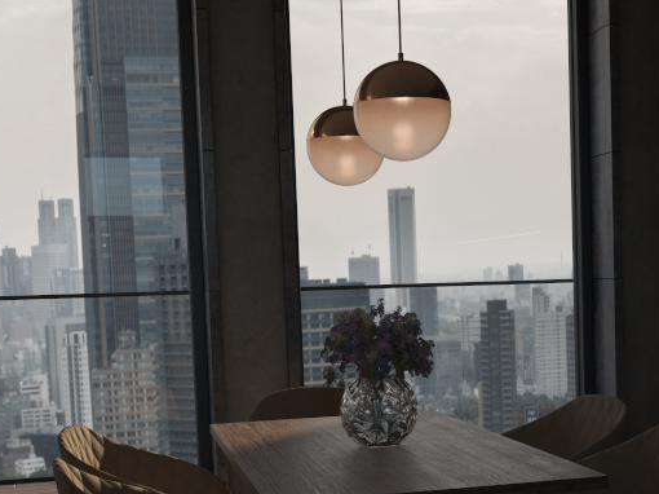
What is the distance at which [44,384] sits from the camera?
5.19 metres

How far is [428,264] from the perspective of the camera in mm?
5526

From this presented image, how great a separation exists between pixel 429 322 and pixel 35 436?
6.16ft

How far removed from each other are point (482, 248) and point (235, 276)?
126 centimetres

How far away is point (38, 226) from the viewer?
5.22 metres

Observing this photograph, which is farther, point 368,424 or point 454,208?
point 454,208

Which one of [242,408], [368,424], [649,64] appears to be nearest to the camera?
[368,424]

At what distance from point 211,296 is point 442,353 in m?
1.20

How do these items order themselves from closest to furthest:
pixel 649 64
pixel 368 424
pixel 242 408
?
pixel 368 424 < pixel 242 408 < pixel 649 64

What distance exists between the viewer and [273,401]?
4.24 meters

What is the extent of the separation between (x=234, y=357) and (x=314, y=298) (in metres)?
0.55

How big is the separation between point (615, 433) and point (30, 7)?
3.28 metres

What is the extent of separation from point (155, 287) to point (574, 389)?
2108 mm

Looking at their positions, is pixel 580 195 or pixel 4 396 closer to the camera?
pixel 4 396

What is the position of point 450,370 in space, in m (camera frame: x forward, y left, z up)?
(5.53, -0.59, -0.60)

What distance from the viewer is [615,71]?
17.8 feet

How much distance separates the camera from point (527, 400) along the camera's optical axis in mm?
5593

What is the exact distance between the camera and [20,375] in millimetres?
5174

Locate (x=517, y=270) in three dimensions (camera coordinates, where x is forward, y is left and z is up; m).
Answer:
(5.61, -0.93, -0.12)

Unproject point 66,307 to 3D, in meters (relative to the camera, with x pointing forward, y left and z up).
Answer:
(5.22, 1.16, -0.27)

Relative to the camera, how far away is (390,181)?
5.51 m

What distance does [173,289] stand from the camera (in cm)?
531

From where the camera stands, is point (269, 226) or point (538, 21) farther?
point (538, 21)
